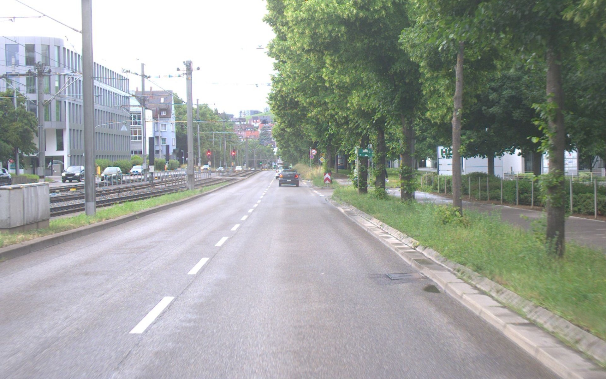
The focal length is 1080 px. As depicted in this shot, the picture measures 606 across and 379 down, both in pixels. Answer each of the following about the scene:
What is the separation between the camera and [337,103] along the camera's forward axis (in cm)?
4201

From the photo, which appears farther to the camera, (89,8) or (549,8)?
(89,8)

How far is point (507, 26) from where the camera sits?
47.9 feet

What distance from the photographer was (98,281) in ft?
48.6

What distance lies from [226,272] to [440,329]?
6219mm

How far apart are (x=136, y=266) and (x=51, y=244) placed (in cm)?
440

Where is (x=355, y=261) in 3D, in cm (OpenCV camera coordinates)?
(92, 126, 1824)

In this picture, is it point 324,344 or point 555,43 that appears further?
point 555,43

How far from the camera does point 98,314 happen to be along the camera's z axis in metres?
11.4

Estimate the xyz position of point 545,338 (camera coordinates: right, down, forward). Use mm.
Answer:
(2088, 1296, 9231)

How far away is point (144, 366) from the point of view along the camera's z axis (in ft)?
27.4

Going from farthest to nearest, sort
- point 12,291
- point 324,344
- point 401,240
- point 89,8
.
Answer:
1. point 89,8
2. point 401,240
3. point 12,291
4. point 324,344

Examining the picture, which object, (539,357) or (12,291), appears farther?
(12,291)

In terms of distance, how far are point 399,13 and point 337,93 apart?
11218 mm

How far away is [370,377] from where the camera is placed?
7.96 m

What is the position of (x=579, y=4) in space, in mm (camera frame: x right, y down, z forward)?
(3562, -2292, 13810)

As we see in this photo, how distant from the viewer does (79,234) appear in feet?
78.2

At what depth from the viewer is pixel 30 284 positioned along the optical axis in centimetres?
1450

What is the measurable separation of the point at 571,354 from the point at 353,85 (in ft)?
108

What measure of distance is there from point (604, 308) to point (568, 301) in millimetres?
512

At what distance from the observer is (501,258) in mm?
14797

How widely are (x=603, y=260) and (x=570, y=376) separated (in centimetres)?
837

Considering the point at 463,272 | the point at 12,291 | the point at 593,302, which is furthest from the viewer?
the point at 463,272
